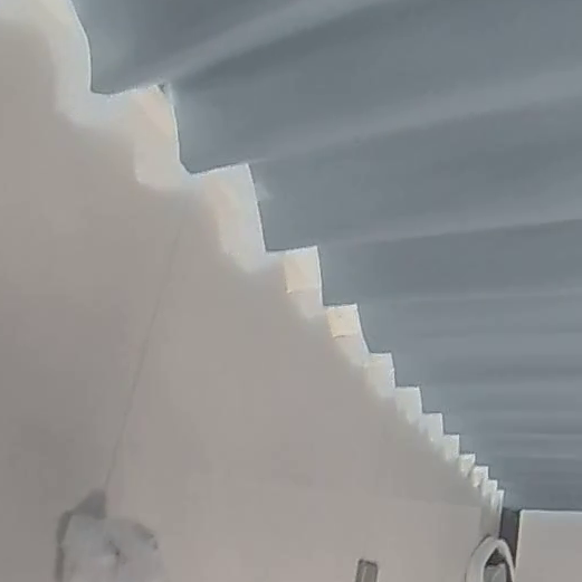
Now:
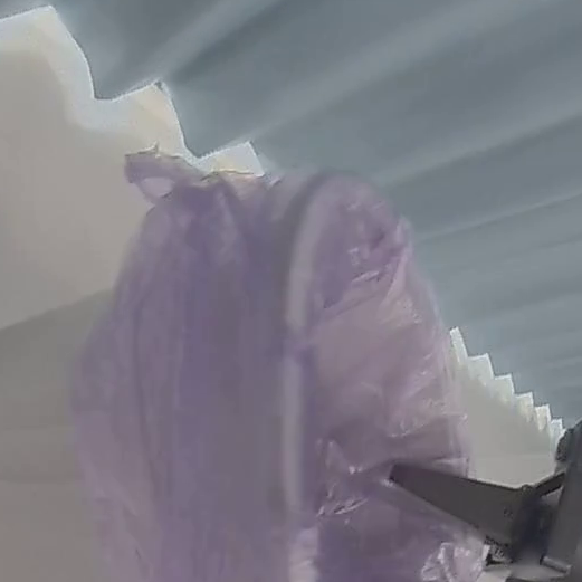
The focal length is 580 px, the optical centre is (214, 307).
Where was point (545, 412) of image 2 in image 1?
[484, 473]
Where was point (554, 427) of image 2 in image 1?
[490, 488]
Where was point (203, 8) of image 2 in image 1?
[235, 22]
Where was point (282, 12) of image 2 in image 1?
[317, 41]
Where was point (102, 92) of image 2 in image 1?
[99, 85]
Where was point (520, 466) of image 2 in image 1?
[442, 514]
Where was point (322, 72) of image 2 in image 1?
[348, 117]
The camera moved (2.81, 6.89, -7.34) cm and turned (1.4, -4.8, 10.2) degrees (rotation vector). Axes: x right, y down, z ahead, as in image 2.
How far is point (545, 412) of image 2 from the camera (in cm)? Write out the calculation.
Same point in image 1: (484, 473)
Lens distortion: too large to triangulate
Estimated depth ≈ 187.9 cm
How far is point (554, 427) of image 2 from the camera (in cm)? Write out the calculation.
Same point in image 1: (490, 488)
Lens distortion: too large to triangulate
Estimated depth ≈ 199.9 cm
